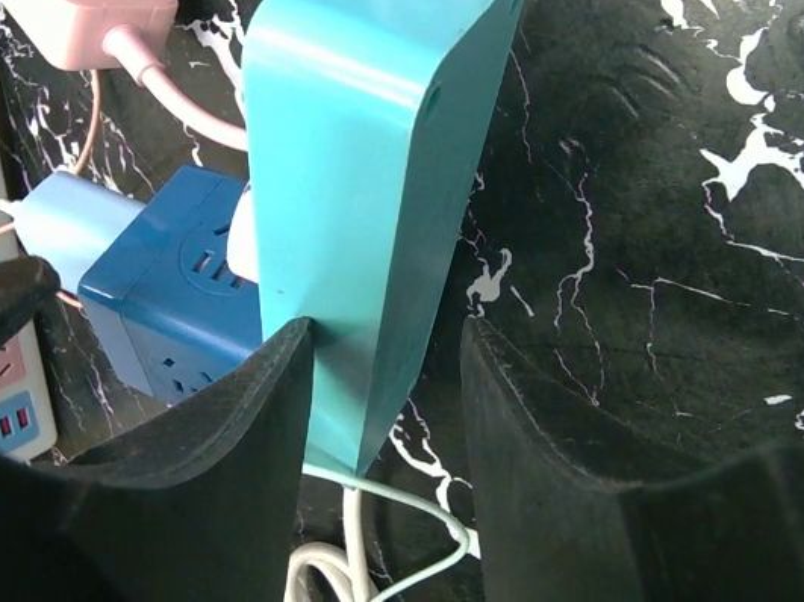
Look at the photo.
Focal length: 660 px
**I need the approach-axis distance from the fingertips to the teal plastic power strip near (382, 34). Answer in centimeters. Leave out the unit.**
0.8

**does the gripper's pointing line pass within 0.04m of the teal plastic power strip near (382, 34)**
no

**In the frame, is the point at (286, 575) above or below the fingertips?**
below

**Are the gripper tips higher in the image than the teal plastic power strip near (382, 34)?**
no

